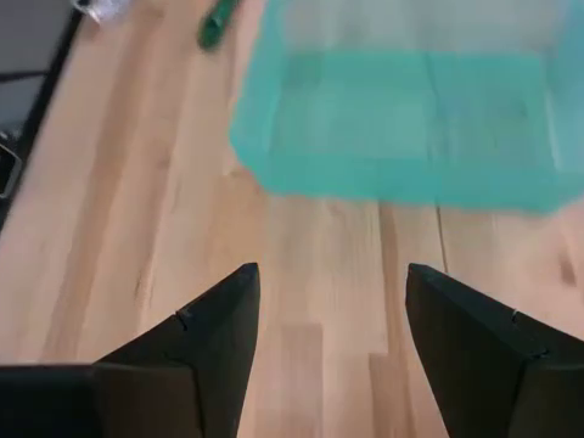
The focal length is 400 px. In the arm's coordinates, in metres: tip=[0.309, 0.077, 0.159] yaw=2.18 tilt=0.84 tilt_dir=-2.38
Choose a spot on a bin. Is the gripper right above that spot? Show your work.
Bin: at (433, 116)
Spot straight below the gripper: (362, 361)
Offset right in the picture ~ 0.074 m
Offset up in the picture ~ 0.202 m
Picture right, in the arm's axes = (cos(yaw), sin(yaw)) = (cos(2.18), sin(2.18)) = (-0.572, 0.820)
Picture up, in the arm's axes = (-sin(yaw), cos(yaw)) = (-0.820, -0.572)
Move = offset right * picture right + offset up * picture up = 0.074 * (-0.572, 0.820) + 0.202 * (-0.820, -0.572) = (-0.208, -0.055) m
New position = tip + move = (0.309, 0.077) + (-0.208, -0.055) = (0.101, 0.022) m
Distance to move = sqrt((-0.208)**2 + (-0.055)**2) = 0.215 m
Lined up (within 0.02 m)? 0.215 >= 0.02, so no
